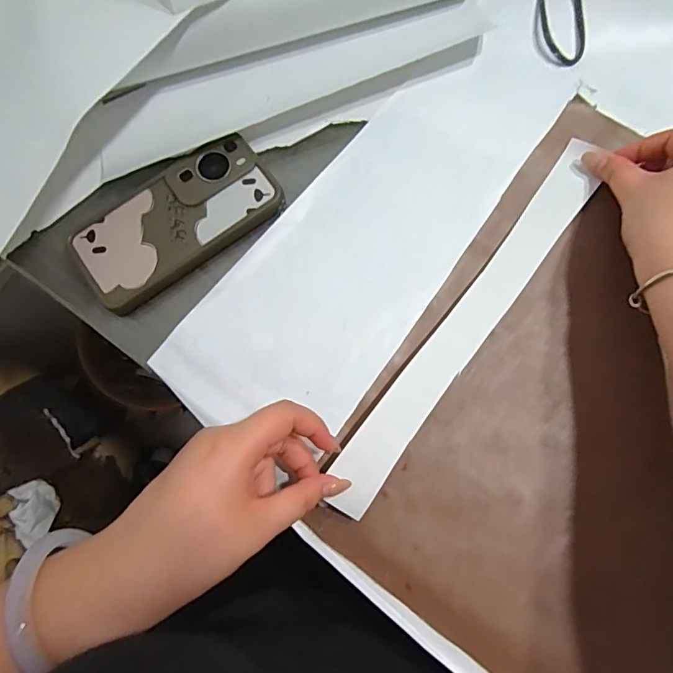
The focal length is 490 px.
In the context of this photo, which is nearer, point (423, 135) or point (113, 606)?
point (113, 606)

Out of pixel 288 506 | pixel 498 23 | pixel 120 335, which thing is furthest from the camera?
pixel 498 23

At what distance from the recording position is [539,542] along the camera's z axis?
337mm

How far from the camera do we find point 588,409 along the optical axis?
1.181 ft

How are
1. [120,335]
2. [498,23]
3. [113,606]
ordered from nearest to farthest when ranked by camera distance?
[113,606]
[120,335]
[498,23]

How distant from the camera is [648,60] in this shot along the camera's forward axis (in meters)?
0.41

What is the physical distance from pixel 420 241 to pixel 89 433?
2.354ft

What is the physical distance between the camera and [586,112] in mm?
406

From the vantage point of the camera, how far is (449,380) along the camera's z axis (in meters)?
0.35

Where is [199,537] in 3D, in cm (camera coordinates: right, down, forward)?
(-7.4, 10.8, 26.6)

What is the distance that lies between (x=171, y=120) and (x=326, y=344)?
23.0 centimetres

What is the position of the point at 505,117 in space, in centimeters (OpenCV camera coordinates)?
(14.1, -18.4, 41.4)

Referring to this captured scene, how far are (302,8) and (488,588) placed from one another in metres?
0.46

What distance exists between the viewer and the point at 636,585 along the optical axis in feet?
1.09

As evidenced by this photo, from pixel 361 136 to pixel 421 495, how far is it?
286mm

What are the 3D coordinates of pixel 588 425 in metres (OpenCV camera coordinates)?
(0.183, 0.065, 0.359)

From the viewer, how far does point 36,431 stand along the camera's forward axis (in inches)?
29.46

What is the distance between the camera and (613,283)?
37.6 centimetres

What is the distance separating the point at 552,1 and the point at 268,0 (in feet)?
0.79

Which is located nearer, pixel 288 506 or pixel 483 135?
pixel 288 506

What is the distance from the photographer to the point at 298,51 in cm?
42.5

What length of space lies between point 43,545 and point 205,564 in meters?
0.10

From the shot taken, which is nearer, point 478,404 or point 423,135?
point 478,404
